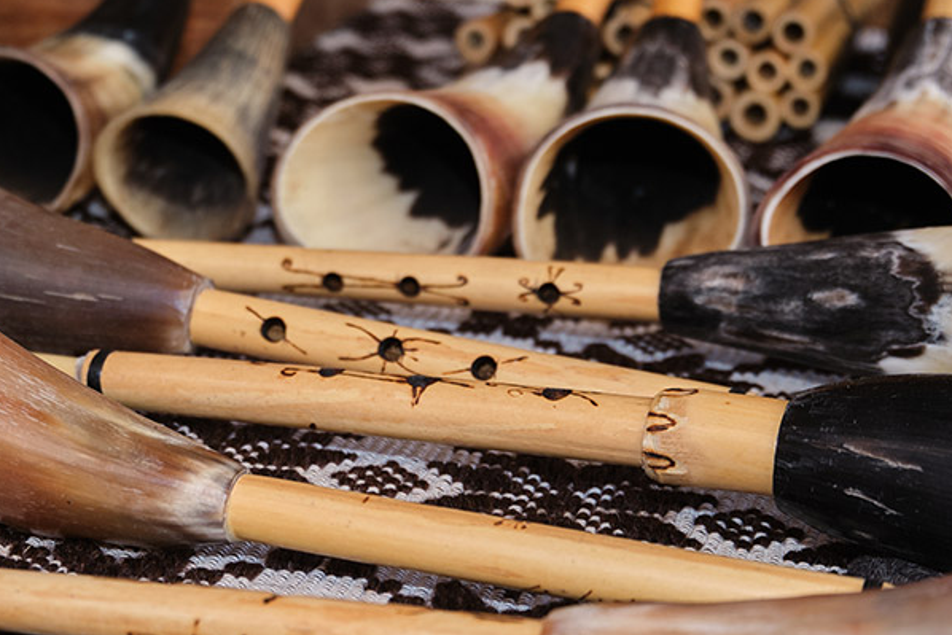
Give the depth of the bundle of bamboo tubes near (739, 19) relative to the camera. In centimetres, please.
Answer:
~77.8 centimetres
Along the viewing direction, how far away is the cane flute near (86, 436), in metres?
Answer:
~0.527 metres
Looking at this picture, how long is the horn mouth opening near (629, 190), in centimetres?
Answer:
~6.7 centimetres
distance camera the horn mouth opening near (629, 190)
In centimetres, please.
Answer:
~67.7 centimetres
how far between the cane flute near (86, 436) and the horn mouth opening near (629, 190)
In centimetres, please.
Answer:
~22.1 centimetres
